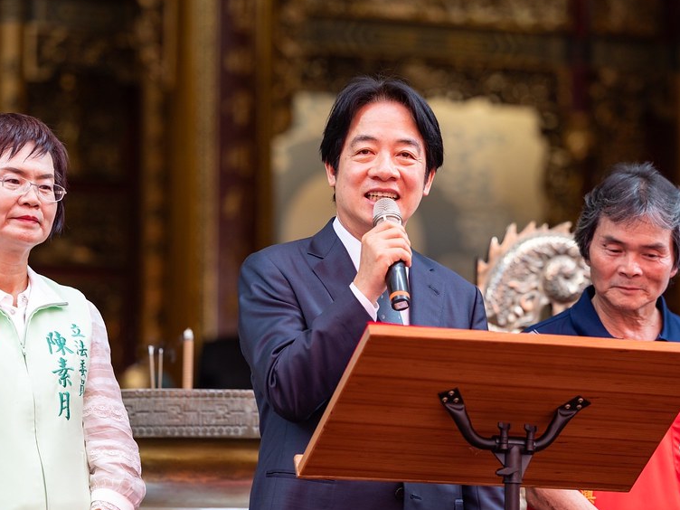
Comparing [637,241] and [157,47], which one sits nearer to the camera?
[637,241]

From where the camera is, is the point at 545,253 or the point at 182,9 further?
the point at 182,9

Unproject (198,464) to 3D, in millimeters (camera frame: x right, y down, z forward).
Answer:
(-285, 422, 5791)

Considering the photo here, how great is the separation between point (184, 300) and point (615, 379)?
8493 mm

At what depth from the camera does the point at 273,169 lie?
41.7 feet

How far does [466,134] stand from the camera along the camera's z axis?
14269 millimetres

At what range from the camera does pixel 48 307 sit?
444cm

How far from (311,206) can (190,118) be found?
149 centimetres

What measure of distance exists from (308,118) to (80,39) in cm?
135

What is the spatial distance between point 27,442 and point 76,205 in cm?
898

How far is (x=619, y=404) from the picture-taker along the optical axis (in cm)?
368

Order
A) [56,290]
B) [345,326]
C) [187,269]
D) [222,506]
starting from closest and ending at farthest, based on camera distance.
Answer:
[345,326], [56,290], [222,506], [187,269]

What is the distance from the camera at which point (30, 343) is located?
4.32 m

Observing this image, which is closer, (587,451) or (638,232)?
(587,451)

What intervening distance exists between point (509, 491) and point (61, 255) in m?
9.48

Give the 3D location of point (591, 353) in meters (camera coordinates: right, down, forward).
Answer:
(0.31, 0.12, 3.51)

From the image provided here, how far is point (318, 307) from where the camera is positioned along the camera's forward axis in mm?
4105

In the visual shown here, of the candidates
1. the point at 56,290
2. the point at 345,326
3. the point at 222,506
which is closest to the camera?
the point at 345,326

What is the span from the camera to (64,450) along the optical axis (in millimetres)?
4260

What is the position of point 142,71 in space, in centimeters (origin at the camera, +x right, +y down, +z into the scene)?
(-86, -80, 1256)

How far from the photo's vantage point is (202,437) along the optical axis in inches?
227

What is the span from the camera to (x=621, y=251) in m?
4.81

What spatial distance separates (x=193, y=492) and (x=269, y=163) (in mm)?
6693
